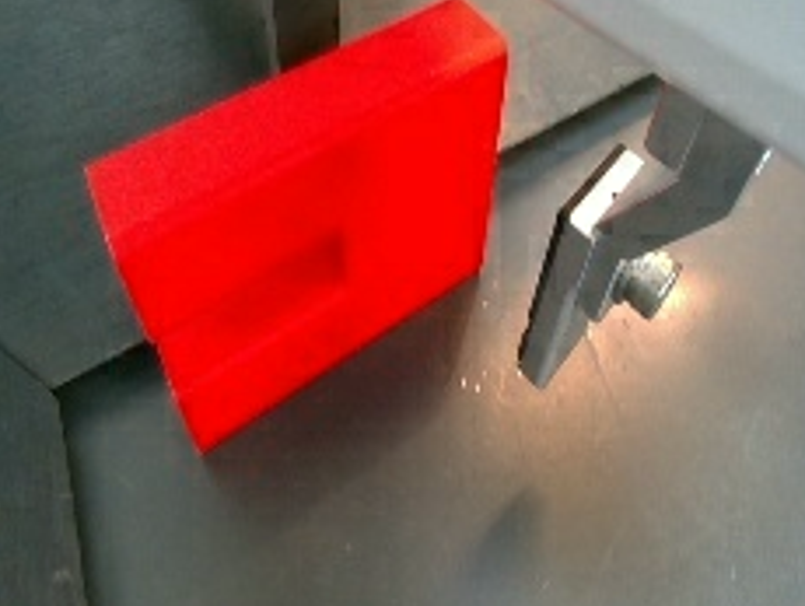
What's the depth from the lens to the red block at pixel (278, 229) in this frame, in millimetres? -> 128 millimetres
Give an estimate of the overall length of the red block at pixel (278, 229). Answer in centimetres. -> 9.8 centimetres
